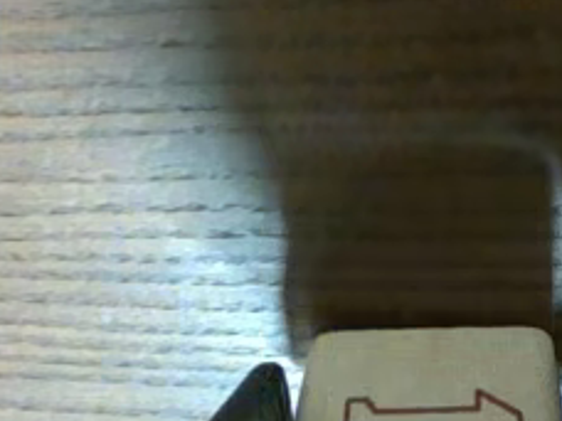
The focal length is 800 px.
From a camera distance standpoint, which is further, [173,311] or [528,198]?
[173,311]

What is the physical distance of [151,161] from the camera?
0.095 meters

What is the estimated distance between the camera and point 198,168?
94 mm

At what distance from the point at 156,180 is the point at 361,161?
25mm

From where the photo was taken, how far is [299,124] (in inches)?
3.45

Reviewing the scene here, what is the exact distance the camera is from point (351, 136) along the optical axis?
8.7 centimetres

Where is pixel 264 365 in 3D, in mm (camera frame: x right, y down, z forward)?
(-1, 18, 95)

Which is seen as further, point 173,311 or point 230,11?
point 173,311

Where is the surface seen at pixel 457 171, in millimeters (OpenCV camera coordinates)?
(19, -4, 86)

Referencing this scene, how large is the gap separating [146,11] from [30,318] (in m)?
0.049

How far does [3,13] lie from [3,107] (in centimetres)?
1.2

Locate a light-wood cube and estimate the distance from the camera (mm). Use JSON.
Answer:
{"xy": [422, 419], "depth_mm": 84}

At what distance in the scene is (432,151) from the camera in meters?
0.085

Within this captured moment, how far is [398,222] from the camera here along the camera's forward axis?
9.1 cm

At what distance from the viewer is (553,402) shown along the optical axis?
8.4cm

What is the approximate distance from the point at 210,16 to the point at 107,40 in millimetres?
12

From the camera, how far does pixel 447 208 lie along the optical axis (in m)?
0.089
